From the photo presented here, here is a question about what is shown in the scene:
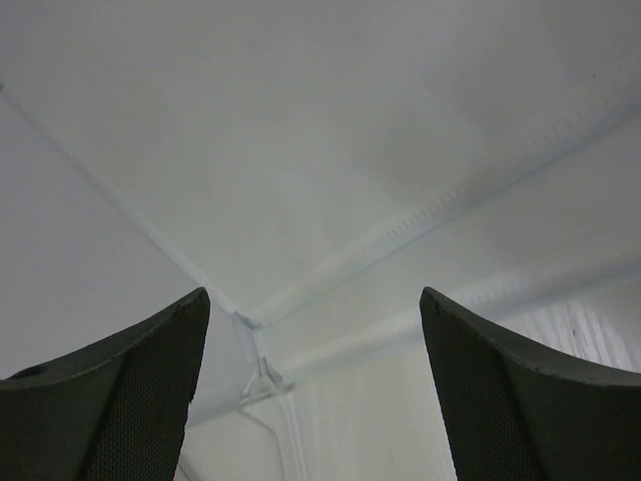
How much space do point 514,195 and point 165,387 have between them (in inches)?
6.08

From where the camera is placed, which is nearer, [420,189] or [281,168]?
[420,189]

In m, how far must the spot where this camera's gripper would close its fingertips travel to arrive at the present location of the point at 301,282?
0.125

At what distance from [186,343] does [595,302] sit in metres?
0.155

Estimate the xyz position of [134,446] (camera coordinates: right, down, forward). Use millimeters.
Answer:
(-42, 47, 89)

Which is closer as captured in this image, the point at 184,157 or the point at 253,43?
the point at 253,43

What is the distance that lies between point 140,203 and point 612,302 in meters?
0.298

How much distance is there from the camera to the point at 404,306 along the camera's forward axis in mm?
227

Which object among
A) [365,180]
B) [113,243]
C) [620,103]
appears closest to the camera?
[620,103]

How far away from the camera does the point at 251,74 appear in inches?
7.93

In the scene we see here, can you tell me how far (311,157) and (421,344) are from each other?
0.120 m

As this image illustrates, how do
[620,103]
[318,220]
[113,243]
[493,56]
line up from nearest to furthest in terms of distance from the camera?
[620,103] → [493,56] → [318,220] → [113,243]

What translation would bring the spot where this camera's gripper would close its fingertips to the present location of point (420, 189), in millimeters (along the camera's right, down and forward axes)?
(52, -46, 44)

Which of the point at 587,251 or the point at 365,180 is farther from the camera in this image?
the point at 365,180

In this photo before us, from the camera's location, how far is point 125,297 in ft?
0.926

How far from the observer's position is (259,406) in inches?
12.74

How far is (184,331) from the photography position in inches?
4.73

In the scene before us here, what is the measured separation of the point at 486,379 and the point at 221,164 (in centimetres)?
20.0

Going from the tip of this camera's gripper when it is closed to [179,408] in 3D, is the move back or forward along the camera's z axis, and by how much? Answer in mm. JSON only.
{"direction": "back", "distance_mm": 33}

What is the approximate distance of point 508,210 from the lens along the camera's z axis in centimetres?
17.4

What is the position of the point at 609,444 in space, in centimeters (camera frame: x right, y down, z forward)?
(4.2, 2.9, 5.6)

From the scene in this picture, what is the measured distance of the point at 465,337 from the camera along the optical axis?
104 millimetres

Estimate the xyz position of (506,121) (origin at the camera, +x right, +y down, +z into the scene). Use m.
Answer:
(0.078, -0.049, 0.161)

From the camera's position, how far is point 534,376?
7.1 cm

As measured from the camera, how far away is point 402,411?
0.769ft

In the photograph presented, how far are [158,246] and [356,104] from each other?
205 mm

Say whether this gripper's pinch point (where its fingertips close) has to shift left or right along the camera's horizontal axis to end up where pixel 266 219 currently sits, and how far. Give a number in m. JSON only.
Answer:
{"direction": "left", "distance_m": 0.032}
